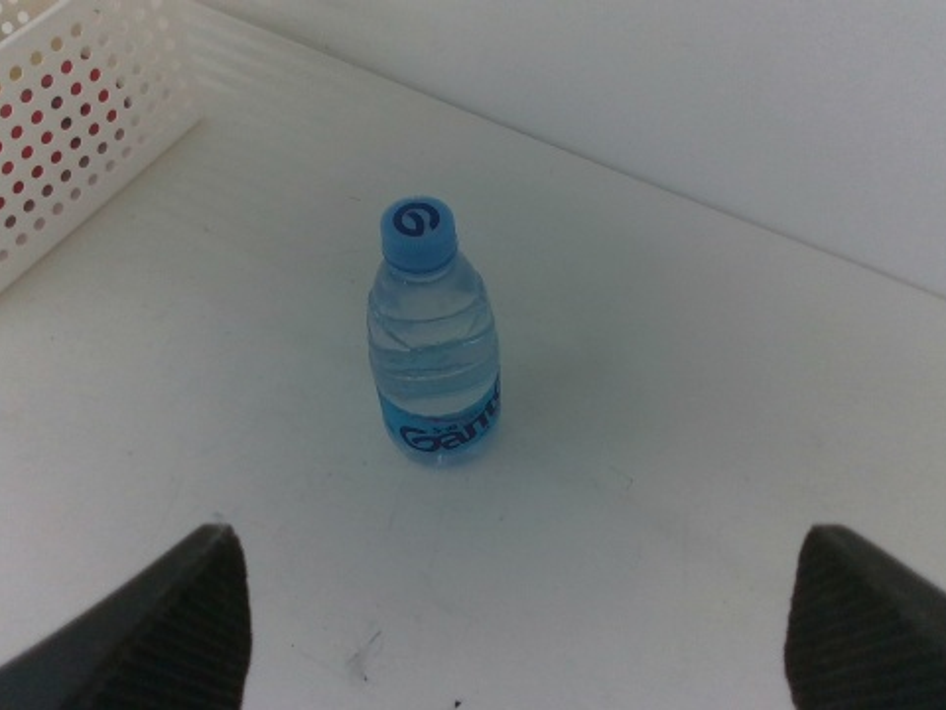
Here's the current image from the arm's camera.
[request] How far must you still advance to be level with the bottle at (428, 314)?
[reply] about 0.280 m
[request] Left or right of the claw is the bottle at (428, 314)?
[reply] left
